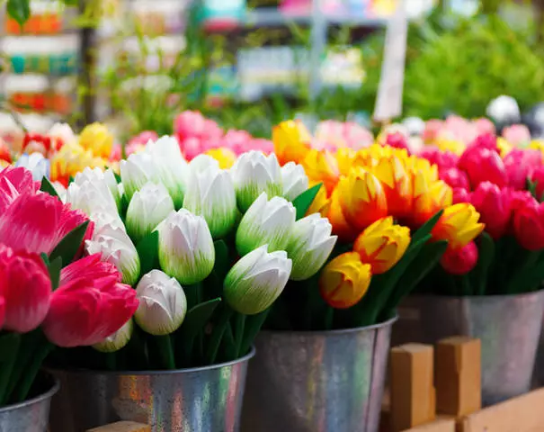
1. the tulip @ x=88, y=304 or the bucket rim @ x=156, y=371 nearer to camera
The tulip, by the look of it.
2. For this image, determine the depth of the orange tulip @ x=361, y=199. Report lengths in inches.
51 in, roughly.
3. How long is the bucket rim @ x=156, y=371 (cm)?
I'd guess 18 cm.
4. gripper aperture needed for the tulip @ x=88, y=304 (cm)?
My estimate is 5 cm.
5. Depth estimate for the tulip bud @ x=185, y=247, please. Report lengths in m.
1.12 m.
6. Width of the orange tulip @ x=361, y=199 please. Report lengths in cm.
Something like 5 cm.
